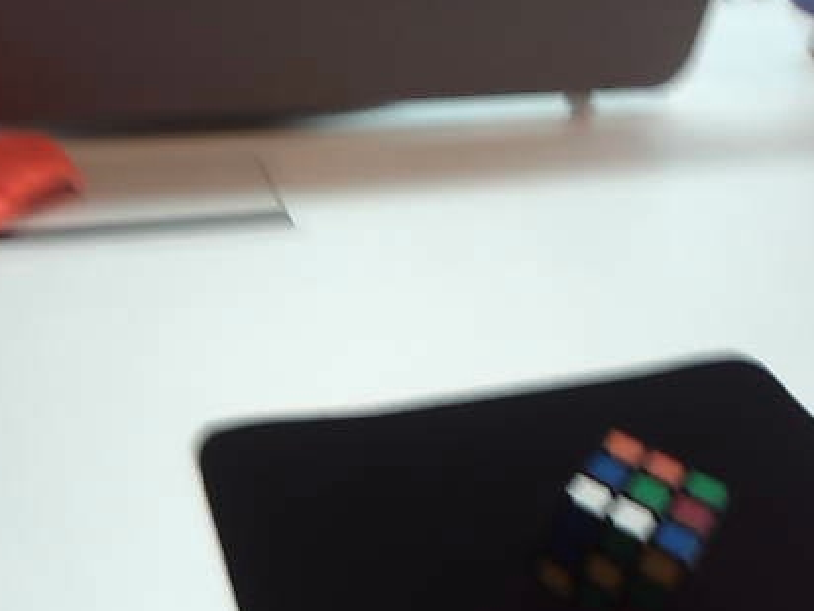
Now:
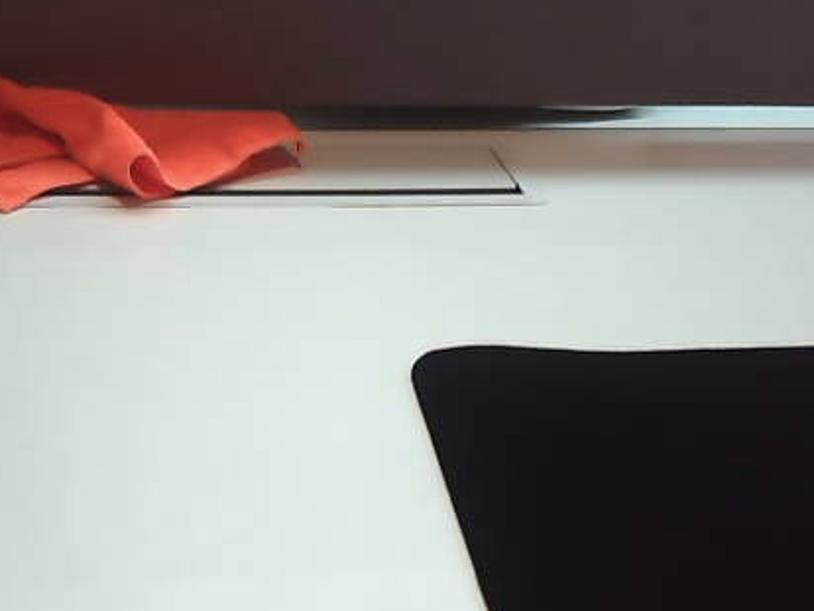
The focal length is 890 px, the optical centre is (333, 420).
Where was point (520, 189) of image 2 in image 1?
[285, 212]
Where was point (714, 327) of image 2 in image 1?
[445, 367]
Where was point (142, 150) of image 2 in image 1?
out of view
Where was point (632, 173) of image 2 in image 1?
[386, 186]
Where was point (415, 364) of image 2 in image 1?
[196, 437]
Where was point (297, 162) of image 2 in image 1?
[74, 191]
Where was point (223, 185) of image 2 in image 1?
[2, 225]
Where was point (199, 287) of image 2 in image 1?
out of view
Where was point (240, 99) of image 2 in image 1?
[9, 119]
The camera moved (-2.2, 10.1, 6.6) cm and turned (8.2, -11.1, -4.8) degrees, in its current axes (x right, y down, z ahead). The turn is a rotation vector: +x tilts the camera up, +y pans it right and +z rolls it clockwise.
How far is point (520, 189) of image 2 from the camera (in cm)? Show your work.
Match in image 1: (285, 212)
Lens distortion: small
Without the rotation = (285, 212) rotated by (-8.2, 11.1, 4.8) degrees = (470, 346)
Disparity in y = 346 - 189 = 157 px
Pixels from centre = 346 - 420 = -74 px
Depth = (focal length × move down - pixels from centre × move ahead) / disparity = (890 × 10.1 - (-74) × 6.6) / 157 = (8989 - (-488.4)) / 157 = 9477.4 / 157 = 60.4 cm
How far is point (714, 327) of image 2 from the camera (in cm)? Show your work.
Match in image 1: (445, 367)
Lens distortion: small
Without the rotation = (445, 367) rotated by (-8.2, 11.1, 4.8) degrees = (626, 513)
Disparity in y = 513 - 327 = 186 px
Pixels from centre = 513 - 420 = 93 px
Depth = (focal length × move down - pixels from centre × move ahead) / disparity = (890 × 10.1 - 93 × 6.6) / 186 = (8989 - 613.8) / 186 = 8375.2 / 186 = 45.0 cm
